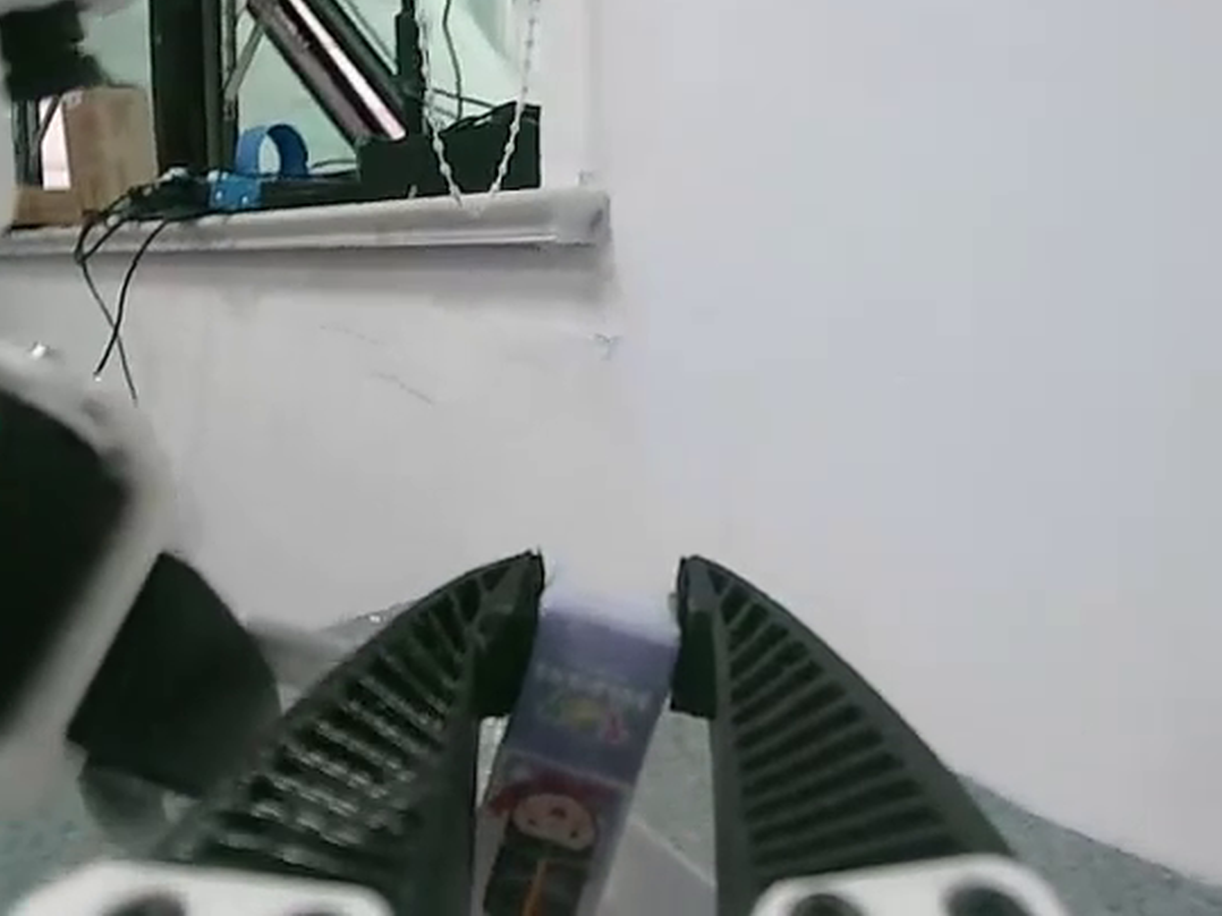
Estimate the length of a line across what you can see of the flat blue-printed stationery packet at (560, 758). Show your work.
Physical size ≈ 1.7 cm
Edges: (502, 740), (636, 782)
Size in pixels = √((636 − 502)² + (782 − 740)²) = 140 px
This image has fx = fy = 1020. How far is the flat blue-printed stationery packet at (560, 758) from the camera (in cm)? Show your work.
Depth = focal length × physical size ÷ size in pixels = 1020 × 1.7 ÷ 140 = 12.4 cm
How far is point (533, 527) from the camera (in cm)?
64.1
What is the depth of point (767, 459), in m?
0.504
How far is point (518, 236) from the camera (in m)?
0.608
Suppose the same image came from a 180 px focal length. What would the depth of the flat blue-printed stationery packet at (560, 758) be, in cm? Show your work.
Depth = focal length × physical size ÷ size in pixels = 180 × 1.7 ÷ 140 = 2.2 cm
